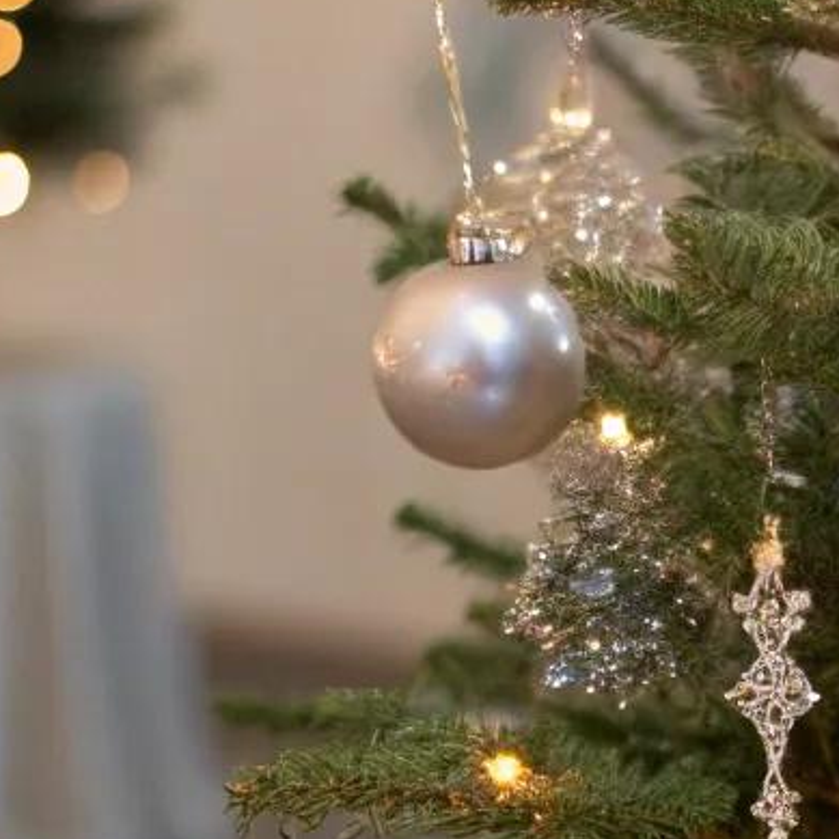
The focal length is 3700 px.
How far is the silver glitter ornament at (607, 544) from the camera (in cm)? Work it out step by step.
Endpoints: (607, 419), (607, 699)
Real size ≈ 9.9 cm
Apparent size = 699 - 419 = 280 px
Depth = focal length · real size / apparent size = 3700 · 9.9 / 280 = 130.8 cm
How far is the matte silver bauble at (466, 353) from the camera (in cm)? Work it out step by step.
Endpoints: (479, 234), (479, 472)
Real size ≈ 8.2 cm
Apparent size = 472 - 234 = 238 px
Depth = focal length · real size / apparent size = 3700 · 8.2 / 238 = 127.5 cm
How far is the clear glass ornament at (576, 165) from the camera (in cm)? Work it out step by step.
Endpoints: (565, 36), (668, 256)
Real size ≈ 9.7 cm
Apparent size = √((668 - 565)² + (256 - 36)²) = 243 px
Depth = focal length · real size / apparent size = 3700 · 9.7 / 243 = 147.7 cm
